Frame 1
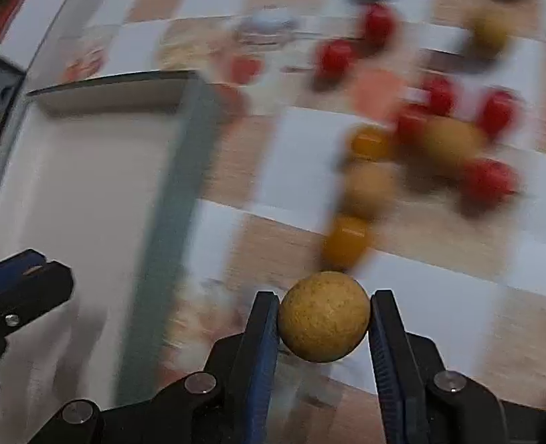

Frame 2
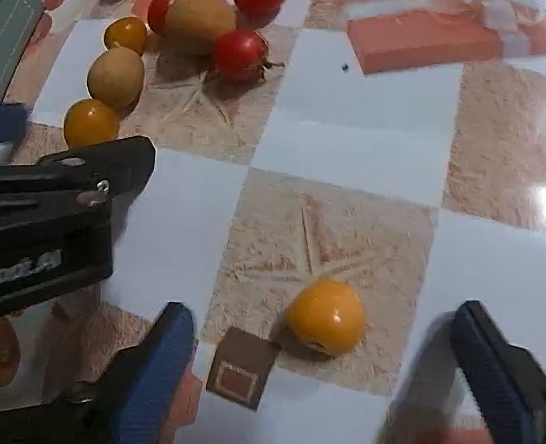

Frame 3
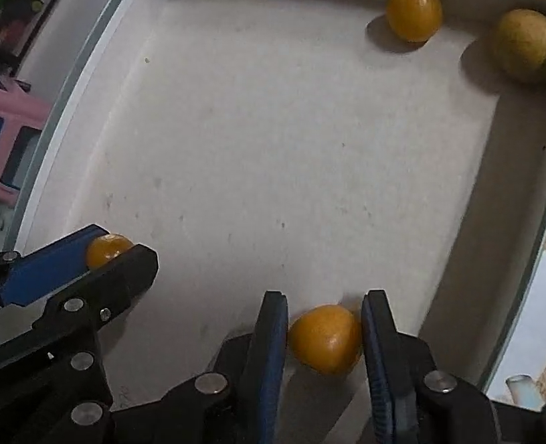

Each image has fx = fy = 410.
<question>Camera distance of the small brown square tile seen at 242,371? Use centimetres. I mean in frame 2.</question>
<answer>roughly 13.1 cm</answer>
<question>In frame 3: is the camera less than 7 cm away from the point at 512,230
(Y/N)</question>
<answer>N</answer>
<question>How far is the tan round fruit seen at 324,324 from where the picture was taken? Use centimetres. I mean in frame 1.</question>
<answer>roughly 10.3 cm</answer>
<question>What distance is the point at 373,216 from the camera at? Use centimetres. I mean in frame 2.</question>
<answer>roughly 13.1 cm</answer>
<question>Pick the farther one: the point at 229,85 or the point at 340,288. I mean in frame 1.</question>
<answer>the point at 229,85</answer>
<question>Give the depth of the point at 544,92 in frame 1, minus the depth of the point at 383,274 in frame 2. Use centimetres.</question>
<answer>3.3 cm</answer>
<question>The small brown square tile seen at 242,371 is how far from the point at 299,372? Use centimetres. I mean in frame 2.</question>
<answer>roughly 1.9 cm</answer>
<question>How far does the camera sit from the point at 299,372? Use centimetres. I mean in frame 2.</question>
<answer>roughly 12.7 cm</answer>
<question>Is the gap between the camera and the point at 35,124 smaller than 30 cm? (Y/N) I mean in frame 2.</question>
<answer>Y</answer>
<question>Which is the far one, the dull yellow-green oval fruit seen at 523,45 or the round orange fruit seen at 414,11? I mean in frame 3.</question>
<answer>the round orange fruit</answer>
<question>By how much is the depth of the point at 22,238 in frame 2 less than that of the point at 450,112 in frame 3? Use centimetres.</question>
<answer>5.6 cm</answer>
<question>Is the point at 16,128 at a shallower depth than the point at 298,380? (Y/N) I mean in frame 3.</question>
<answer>N</answer>
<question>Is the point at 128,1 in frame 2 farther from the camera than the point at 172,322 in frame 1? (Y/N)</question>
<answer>N</answer>
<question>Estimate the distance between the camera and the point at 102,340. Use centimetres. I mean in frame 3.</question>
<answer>roughly 18.3 cm</answer>
